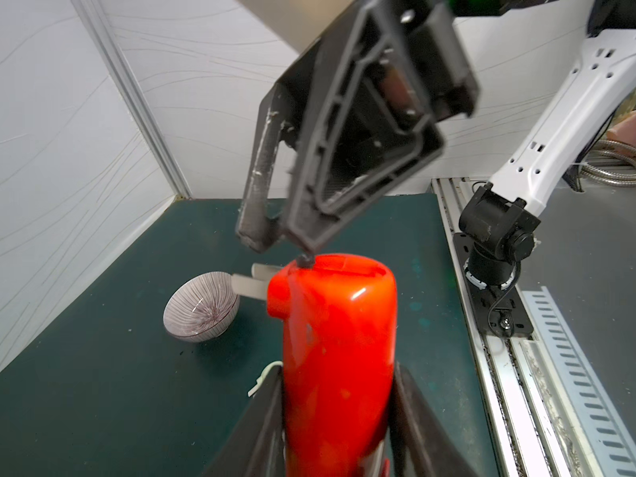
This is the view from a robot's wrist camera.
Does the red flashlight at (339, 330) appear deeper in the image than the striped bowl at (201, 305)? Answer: No.
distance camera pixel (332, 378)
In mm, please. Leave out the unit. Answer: 75
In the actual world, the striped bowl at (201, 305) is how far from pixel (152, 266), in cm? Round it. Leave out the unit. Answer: 21
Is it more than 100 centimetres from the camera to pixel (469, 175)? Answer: No.
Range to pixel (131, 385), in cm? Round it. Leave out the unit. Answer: 41
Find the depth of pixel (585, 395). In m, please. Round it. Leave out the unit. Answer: 0.29
